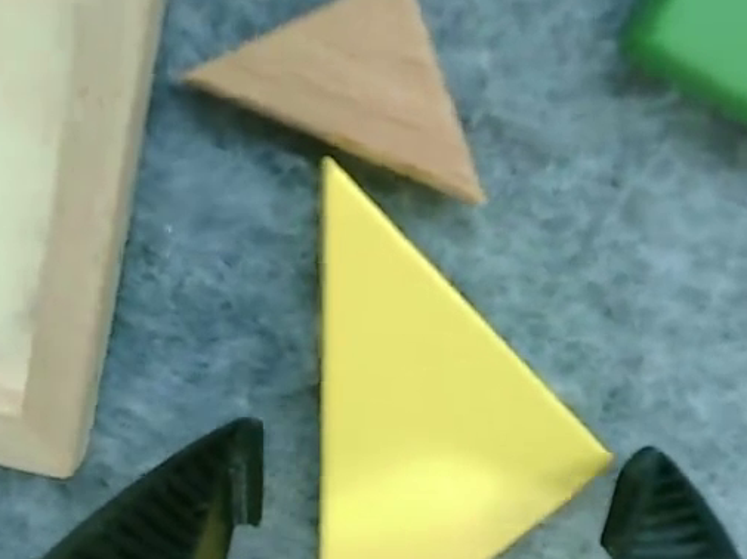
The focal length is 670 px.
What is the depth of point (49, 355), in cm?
10.6
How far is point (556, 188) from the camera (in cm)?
10.8
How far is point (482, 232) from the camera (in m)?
0.110
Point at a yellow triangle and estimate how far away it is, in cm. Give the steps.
Position in the image: (404, 385)
Edge pixels: (322, 411), (573, 414)
Apparent size = sqrt((573 - 322)^2 + (414 - 411)^2) = 251 px
Physical size: about 4.2 cm
Distance = focal length * physical size / apparent size = 670 * 4.2 / 251 = 11.2 cm
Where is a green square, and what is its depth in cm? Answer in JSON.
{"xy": [700, 31], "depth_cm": 9.3}
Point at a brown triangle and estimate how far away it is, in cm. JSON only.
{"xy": [354, 80], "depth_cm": 9.5}
